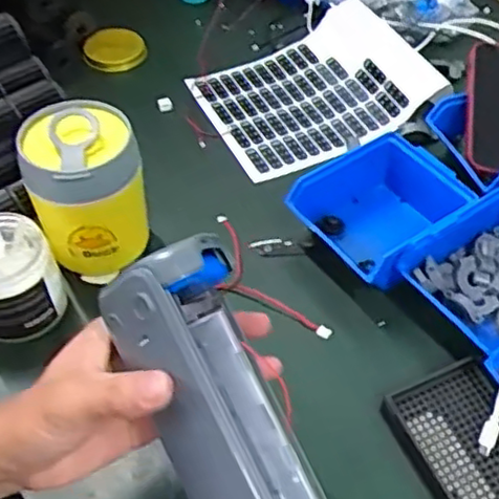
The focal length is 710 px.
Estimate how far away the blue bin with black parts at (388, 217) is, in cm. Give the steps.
Edges: (296, 179), (400, 278)
Physical size ≈ 13.6 cm
Size in the image = √((400 − 296)² + (278 − 179)²) = 144 px
Distance = focal length × physical size / size in the image = 710 × 13.6 / 144 = 67.1 cm
